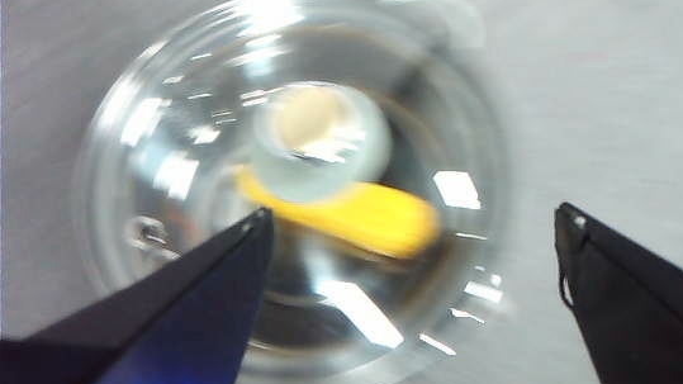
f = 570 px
To bring the tool in line with the lid at (292, 184), nudge it left.
The axial distance from the jaws to the lid at (292, 184) is 0.153 m.
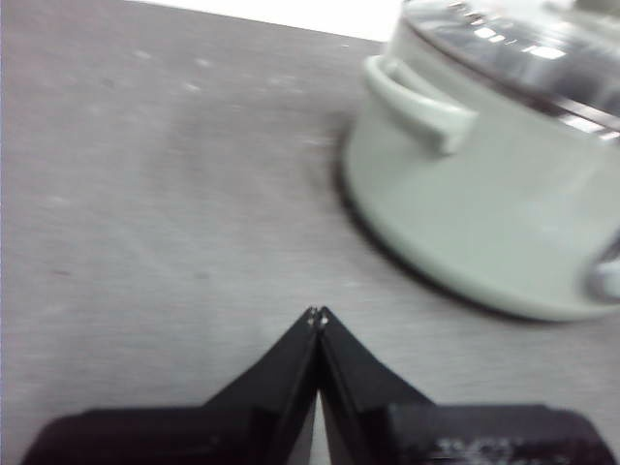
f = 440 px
To bring the tool in line with the pot at (484, 202), nudge it right.
The axial distance from the jaws to the pot at (484, 202) is 0.115 m.
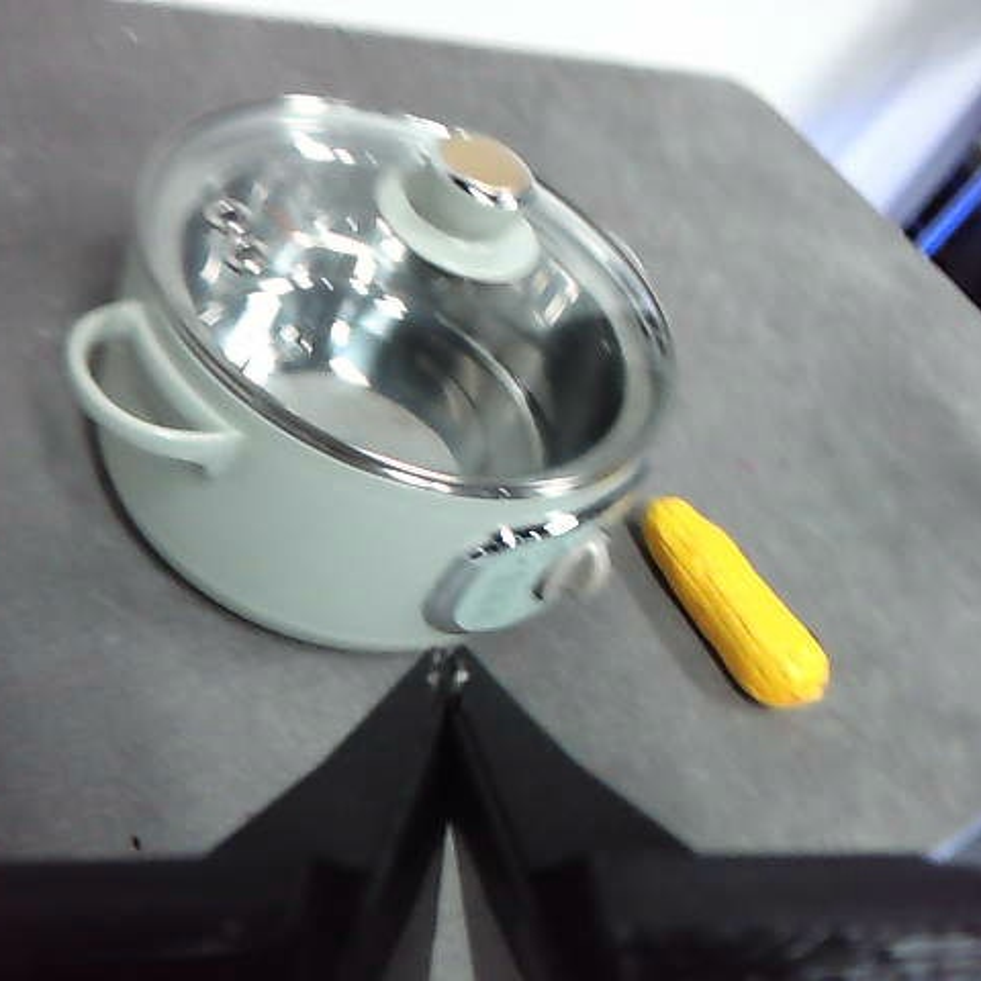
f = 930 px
To bring the tool in line with the pot at (311, 554), nudge it left.
The axial distance from the jaws to the pot at (311, 554) is 0.204 m.
